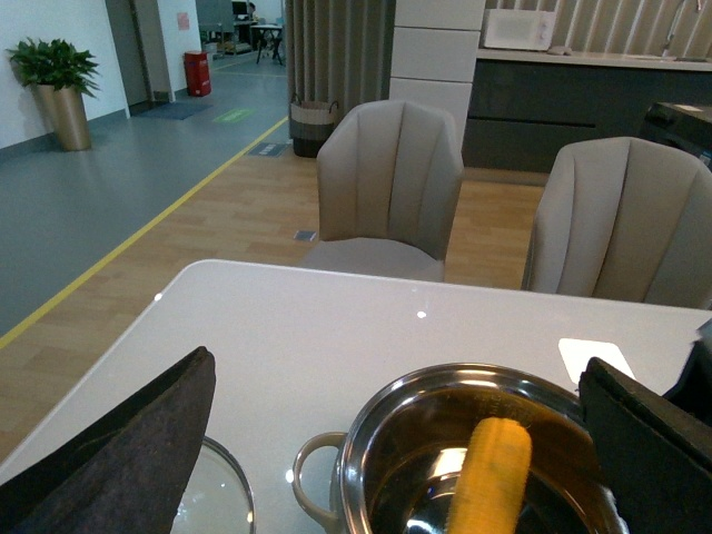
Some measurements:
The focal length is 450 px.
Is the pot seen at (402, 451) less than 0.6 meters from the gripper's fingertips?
yes

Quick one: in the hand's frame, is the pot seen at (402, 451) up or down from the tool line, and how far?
0.255 meters down

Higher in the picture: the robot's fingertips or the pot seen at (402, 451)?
the robot's fingertips

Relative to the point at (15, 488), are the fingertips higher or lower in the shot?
higher

